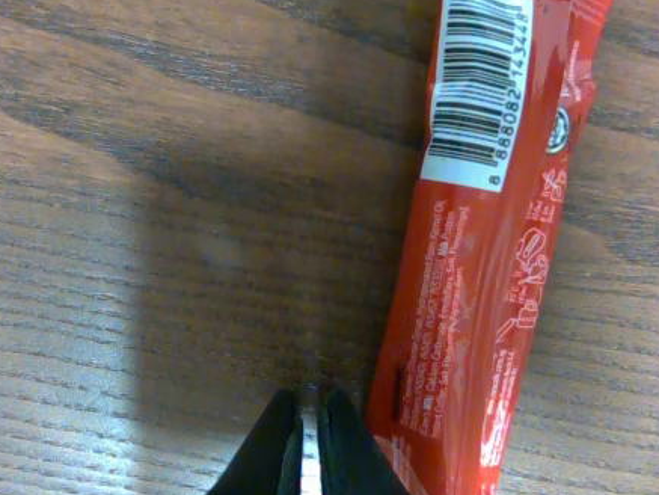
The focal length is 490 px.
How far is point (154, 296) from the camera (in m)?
0.09
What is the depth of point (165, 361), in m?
0.10
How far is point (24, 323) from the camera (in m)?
0.09
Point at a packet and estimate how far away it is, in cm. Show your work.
Position in the image: (522, 17)
Endpoints: (409, 223), (551, 249)
Span in pixels = sqrt((551 - 409)^2 + (249 - 223)^2) = 144 px
Physical span: about 2.5 cm
Distance from the camera = focal length * physical span / span in pixels = 490 * 2.5 / 144 = 8.5 cm
